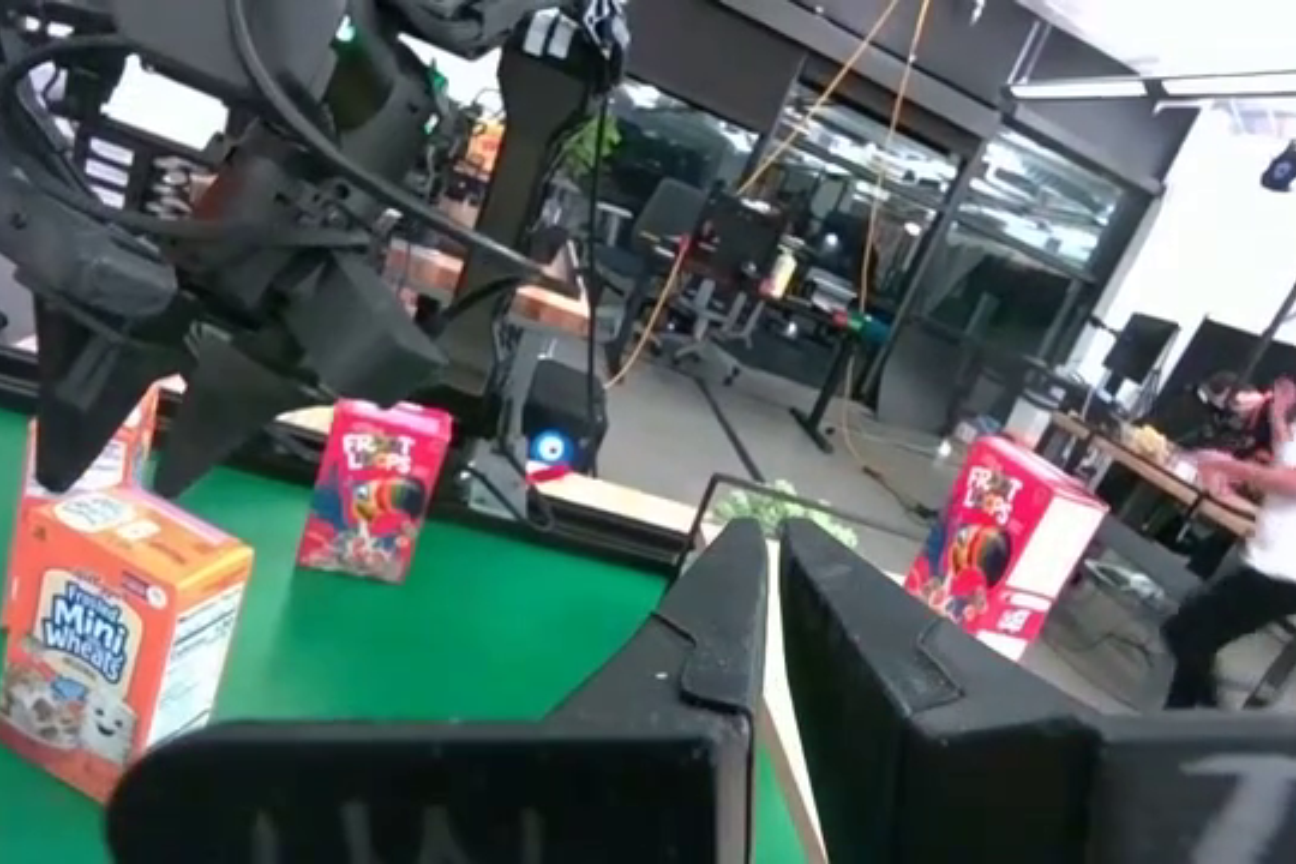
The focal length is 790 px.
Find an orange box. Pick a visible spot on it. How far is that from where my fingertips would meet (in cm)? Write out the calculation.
Where the fingertips would meet: at (790, 563), depth ~ 10.9 cm
Orange box: at (133, 577), depth ~ 30.9 cm
Forward = object depth - fingertip depth = 30.9 - 10.9 = 20.0 cm
Right of the fingertips ~ -24.2 cm
Down from the fingertips ~ 4.0 cm
Distance = sqrt(forward**2 + right**2 + down**2) = sqrt(20.0**2 + (-24.2)**2 + 4.0**2) = 31.6 cm
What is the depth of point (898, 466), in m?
4.62
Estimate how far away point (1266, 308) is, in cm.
411.6
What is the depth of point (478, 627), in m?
0.55
